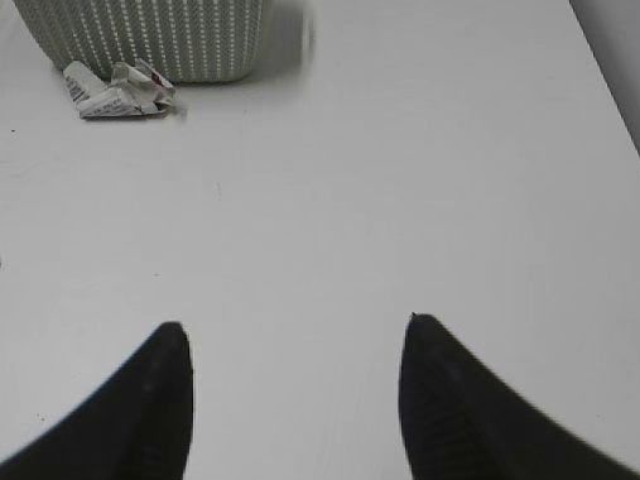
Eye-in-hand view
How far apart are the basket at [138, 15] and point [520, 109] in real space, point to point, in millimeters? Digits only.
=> 313
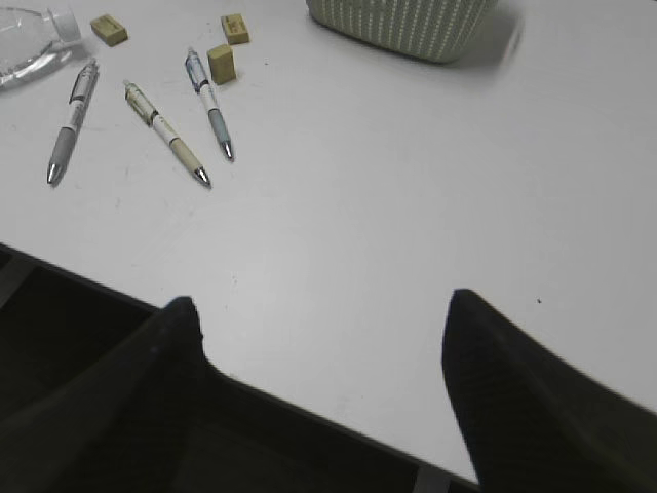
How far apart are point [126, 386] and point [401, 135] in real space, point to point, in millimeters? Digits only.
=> 405
